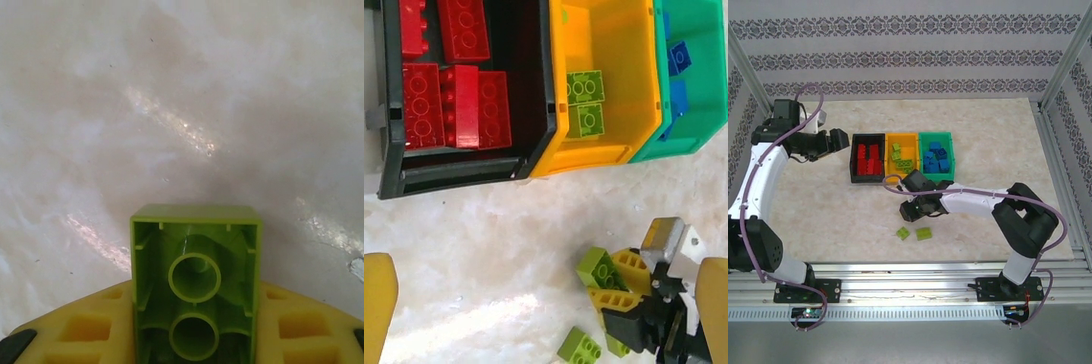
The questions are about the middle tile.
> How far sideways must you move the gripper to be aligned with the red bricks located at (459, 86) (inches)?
Left by 2.6 in.
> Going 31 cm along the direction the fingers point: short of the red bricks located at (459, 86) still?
Nope.
